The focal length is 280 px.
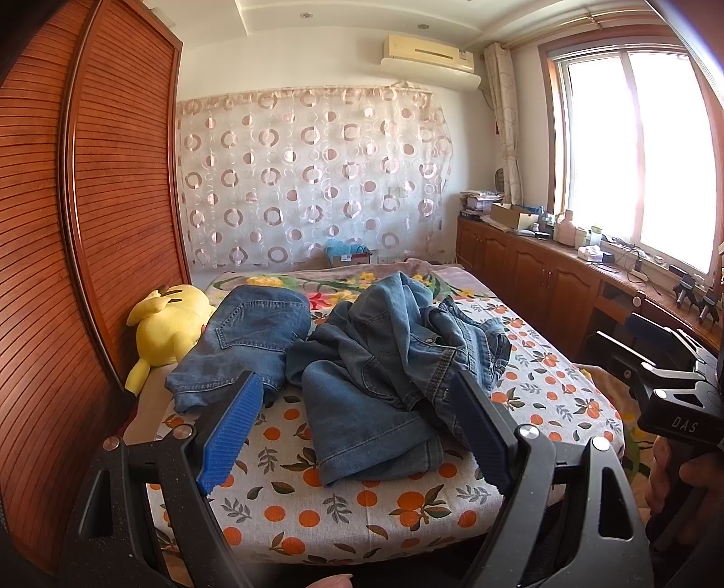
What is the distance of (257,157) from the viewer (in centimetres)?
177.9

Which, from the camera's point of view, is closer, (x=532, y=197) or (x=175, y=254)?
(x=175, y=254)

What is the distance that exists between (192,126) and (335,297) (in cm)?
181.0

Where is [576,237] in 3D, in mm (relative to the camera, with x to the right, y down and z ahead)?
(1390, -422, 1329)

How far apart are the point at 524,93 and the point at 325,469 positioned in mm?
2620

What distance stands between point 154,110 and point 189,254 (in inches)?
56.83

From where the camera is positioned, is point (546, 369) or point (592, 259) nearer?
point (546, 369)

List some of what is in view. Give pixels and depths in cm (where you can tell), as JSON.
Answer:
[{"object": "bed", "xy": [407, 511], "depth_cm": 20.6}, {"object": "wooden wardrobe", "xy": [91, 226]}, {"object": "yellow plush toy", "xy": [172, 326], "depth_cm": 64.1}]

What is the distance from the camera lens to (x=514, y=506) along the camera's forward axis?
0.045 m

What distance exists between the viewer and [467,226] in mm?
2097

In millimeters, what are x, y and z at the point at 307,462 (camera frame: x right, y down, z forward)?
(-52, 168, 260)

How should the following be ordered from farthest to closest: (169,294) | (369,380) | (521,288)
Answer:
(521,288) → (169,294) → (369,380)

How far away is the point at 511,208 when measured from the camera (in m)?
1.724

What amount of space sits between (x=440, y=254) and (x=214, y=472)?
2.400 m

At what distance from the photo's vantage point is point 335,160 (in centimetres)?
190.4

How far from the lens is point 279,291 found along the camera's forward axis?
48.1 cm

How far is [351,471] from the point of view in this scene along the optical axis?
0.231m

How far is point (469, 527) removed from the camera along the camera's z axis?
0.601ft
